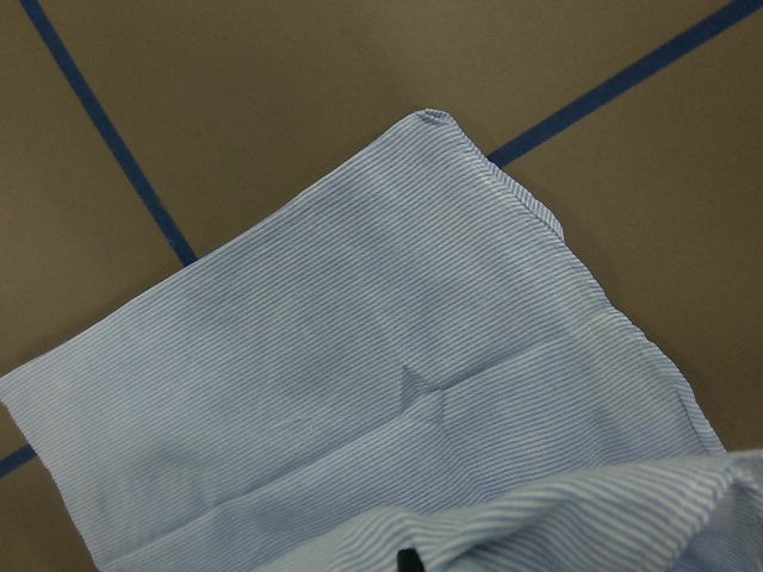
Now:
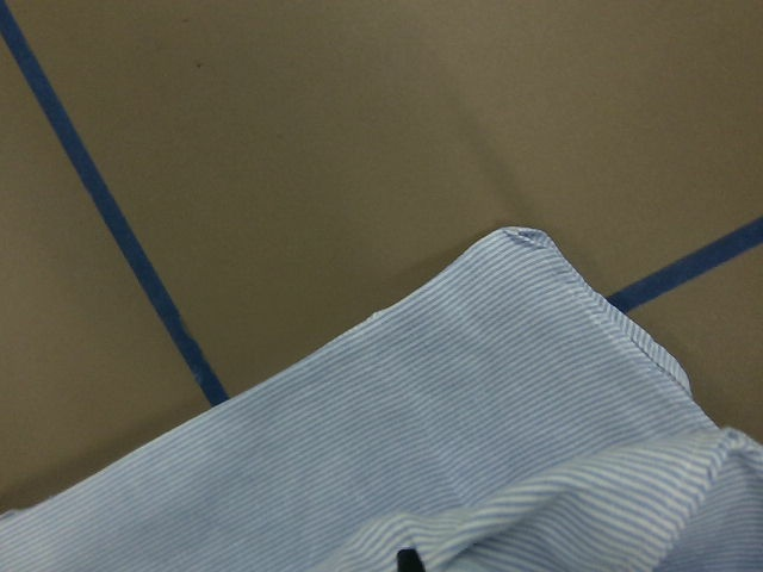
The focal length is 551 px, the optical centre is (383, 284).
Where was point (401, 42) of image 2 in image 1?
out of view
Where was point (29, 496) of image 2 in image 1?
[46, 344]
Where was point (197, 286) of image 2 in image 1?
[174, 166]
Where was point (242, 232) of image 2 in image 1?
[209, 120]
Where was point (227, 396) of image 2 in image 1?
[200, 256]
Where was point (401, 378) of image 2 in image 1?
[337, 235]
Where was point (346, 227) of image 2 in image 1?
[292, 113]
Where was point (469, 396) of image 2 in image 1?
[389, 247]
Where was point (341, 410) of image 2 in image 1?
[290, 263]
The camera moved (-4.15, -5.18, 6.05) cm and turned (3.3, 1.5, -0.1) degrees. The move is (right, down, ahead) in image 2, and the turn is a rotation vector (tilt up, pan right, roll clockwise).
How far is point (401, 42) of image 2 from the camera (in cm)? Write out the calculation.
Same point in image 1: out of view, so can't triangulate
Depth by eye: about 24.3 cm
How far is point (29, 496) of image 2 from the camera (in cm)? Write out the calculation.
Same point in image 1: (46, 344)
Lens distortion: small
Corrected for the turn = (46, 344) rotated by (-3.3, -1.5, 0.1) degrees = (23, 377)
Disparity in y = 377 - 496 = -119 px
Pixels from centre = 377 - 284 = 93 px
Depth = (focal length * move down - pixels from centre * move ahead) / disparity = (551 * (-5.18) - 93 * 6.05) / (-119) = (-2854.18 - 562.65) / (-119) = -3416.83 / (-119) = 28.7 cm
